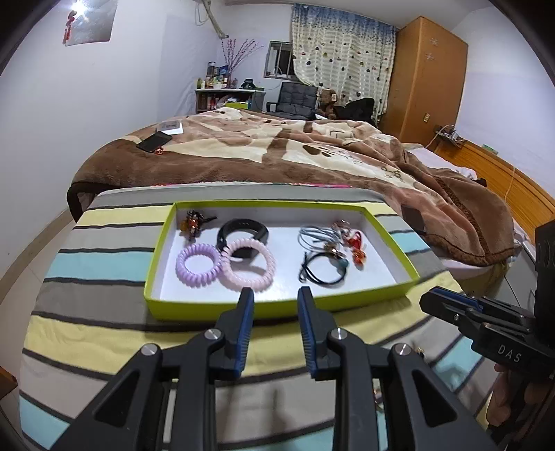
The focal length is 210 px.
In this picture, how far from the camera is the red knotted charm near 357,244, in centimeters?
26.7
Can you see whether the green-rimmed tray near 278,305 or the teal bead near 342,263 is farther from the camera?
teal bead
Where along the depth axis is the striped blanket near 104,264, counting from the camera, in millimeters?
190
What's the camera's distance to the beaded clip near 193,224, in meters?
0.237
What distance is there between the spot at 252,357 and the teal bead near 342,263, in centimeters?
14.5
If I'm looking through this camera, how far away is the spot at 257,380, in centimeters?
13.6
